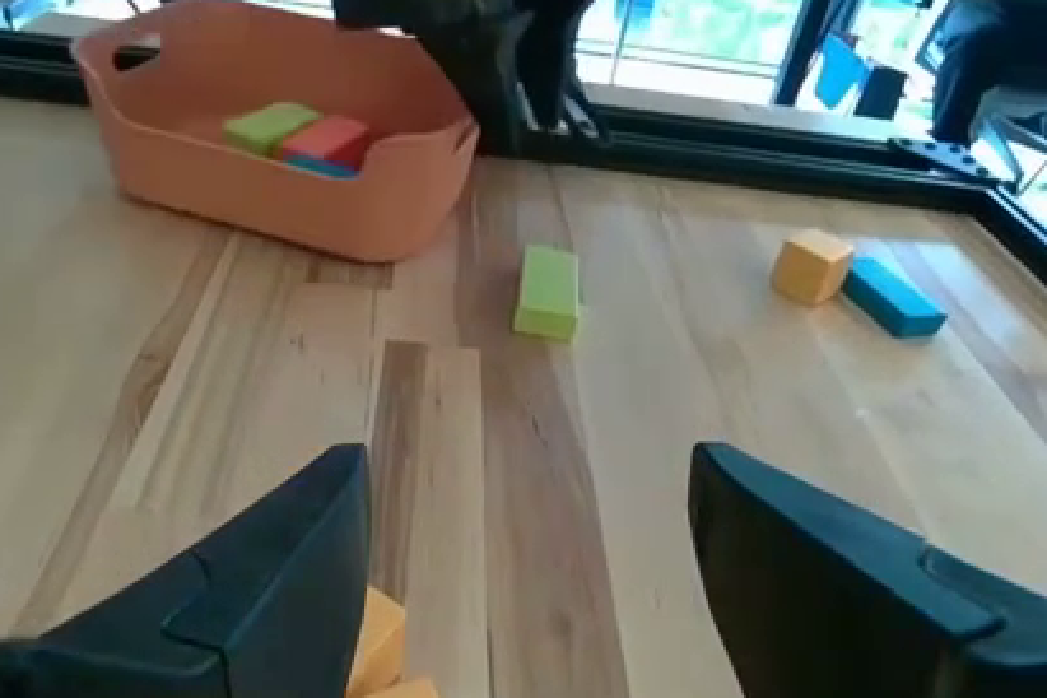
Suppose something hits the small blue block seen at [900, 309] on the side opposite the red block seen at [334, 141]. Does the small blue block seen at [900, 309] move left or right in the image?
left
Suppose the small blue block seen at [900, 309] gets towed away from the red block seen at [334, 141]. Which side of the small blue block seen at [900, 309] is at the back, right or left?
left
